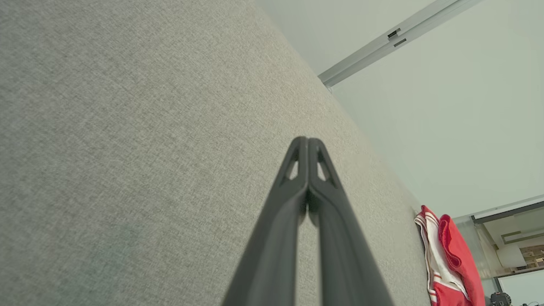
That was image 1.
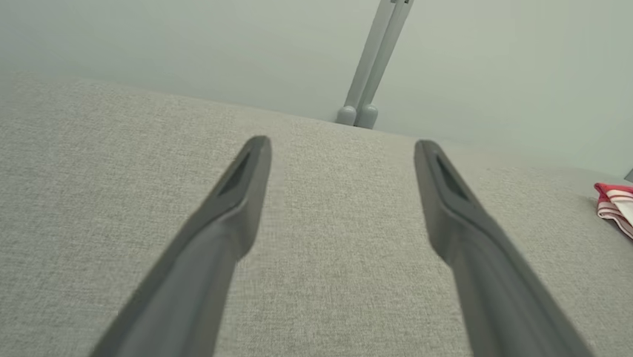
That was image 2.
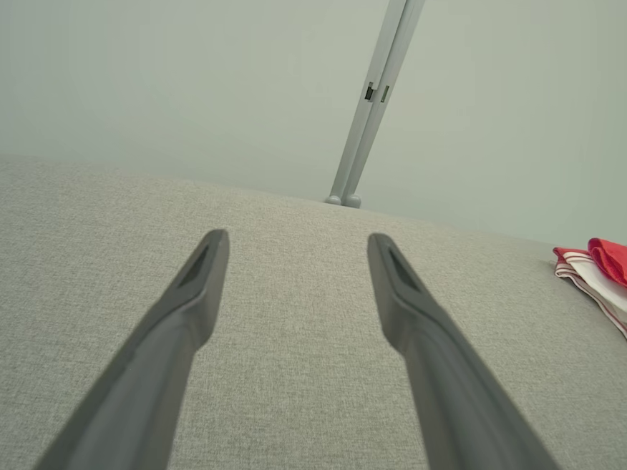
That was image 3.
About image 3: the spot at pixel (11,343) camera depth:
19.7 cm
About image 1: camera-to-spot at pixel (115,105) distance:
16.7 cm
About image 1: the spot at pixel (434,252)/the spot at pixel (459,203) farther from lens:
The spot at pixel (459,203)
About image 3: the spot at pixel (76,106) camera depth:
60.9 cm
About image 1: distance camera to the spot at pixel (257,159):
23.5 cm
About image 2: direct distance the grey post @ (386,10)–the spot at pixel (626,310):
53.9 cm
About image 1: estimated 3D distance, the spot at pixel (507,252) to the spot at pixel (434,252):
463.1 cm
